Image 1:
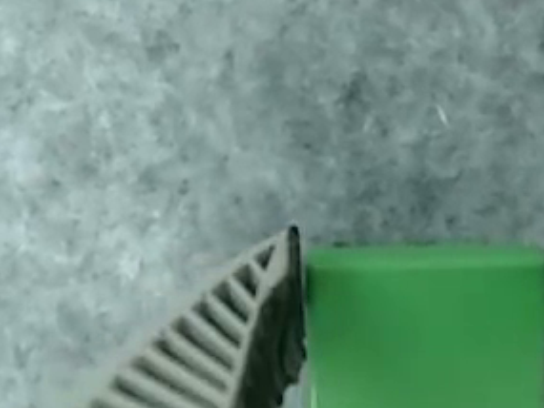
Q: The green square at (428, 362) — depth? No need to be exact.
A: 126 mm
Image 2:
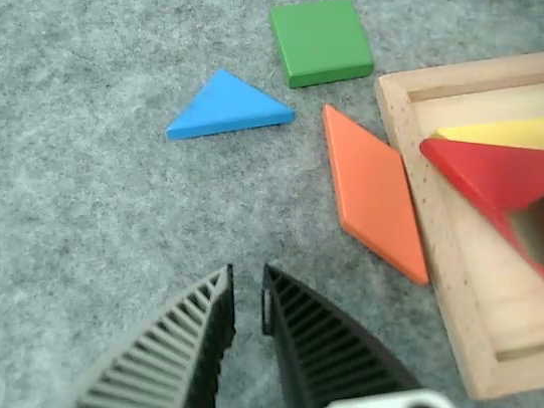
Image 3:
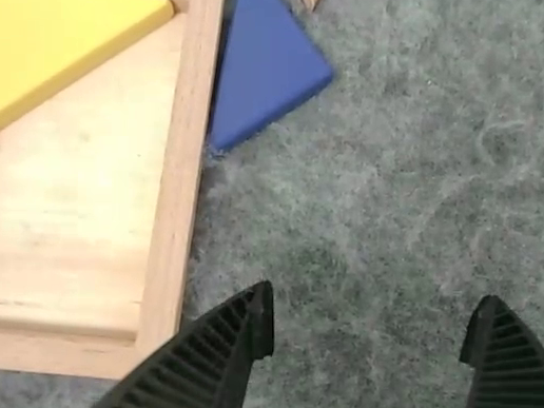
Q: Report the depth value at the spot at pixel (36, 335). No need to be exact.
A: 136 mm
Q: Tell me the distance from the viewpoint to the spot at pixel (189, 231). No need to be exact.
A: 142 mm
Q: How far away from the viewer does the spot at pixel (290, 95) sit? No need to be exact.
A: 151 mm
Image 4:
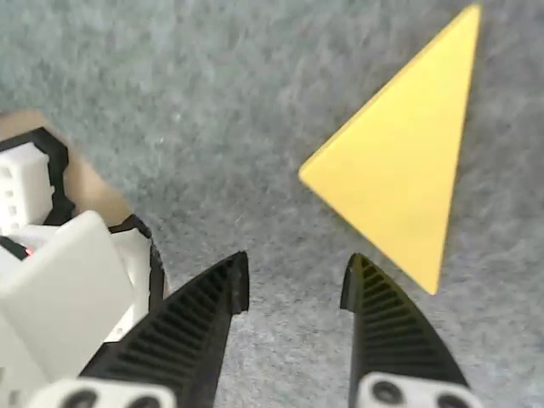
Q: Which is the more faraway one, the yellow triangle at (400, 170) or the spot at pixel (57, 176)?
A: The spot at pixel (57, 176)
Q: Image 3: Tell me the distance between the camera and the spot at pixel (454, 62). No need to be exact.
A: 166 mm
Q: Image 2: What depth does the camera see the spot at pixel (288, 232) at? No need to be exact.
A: 155 mm
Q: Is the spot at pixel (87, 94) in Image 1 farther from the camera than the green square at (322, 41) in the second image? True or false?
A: False
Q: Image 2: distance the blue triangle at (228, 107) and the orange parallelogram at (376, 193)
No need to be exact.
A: 60 mm
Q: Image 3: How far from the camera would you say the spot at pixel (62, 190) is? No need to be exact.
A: 146 mm
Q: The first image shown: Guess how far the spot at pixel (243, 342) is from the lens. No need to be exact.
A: 102 mm
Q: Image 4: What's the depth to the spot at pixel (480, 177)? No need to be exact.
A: 133 mm
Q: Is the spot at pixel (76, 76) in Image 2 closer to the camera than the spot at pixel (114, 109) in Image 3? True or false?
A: False
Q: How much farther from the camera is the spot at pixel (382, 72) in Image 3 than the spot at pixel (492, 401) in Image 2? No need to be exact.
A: 24 mm
